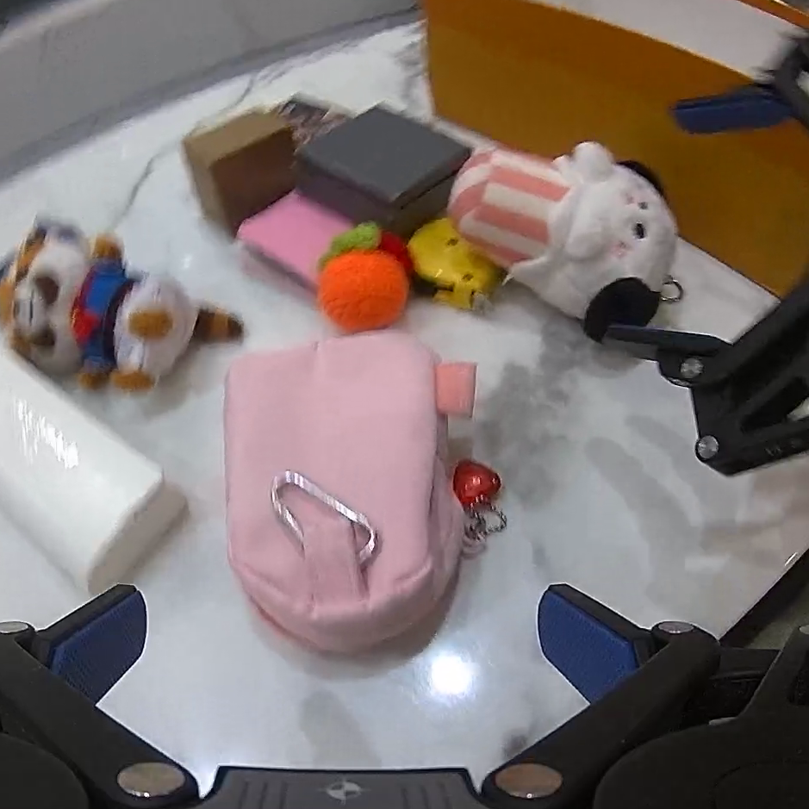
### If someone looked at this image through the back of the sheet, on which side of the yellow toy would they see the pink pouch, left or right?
Right.

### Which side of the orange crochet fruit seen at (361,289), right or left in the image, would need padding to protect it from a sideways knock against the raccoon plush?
Left.

